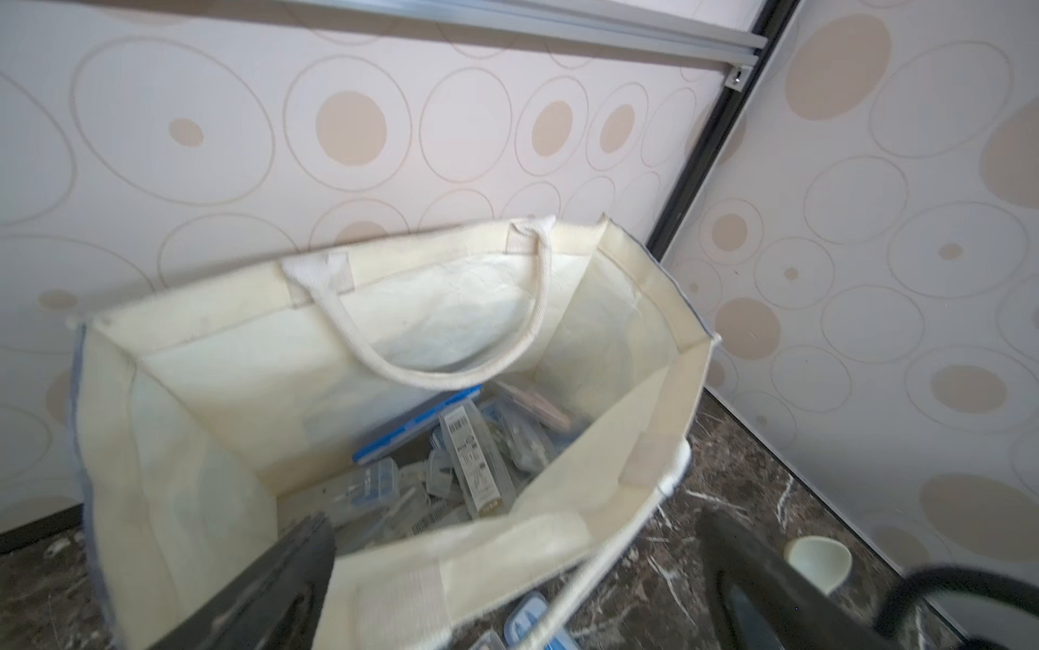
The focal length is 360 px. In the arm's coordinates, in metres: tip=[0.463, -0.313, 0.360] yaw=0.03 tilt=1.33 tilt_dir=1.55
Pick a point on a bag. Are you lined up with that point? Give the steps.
Bag: at (236, 380)
Spot straight below the gripper: (472, 619)
Gap right in the image: about -0.160 m
Gap up in the image: about 0.116 m
Image right, in the arm's axes = (cos(yaw), sin(yaw)) = (cos(0.03), sin(0.03)) = (1.000, 0.030)
Image up, in the arm's axes = (-sin(yaw), cos(yaw)) = (-0.030, 1.000)
Move = gap right * image right + gap up * image up = -0.160 * (1.000, 0.030) + 0.116 * (-0.030, 1.000) = (-0.163, 0.111) m
Goal = tip + move = (0.463, -0.313) + (-0.163, 0.111) = (0.300, -0.202) m
Length of the move = sqrt((-0.163)^2 + 0.111^2) = 0.197 m
Lined up (within 0.02 m)? 0.197 >= 0.02, so no
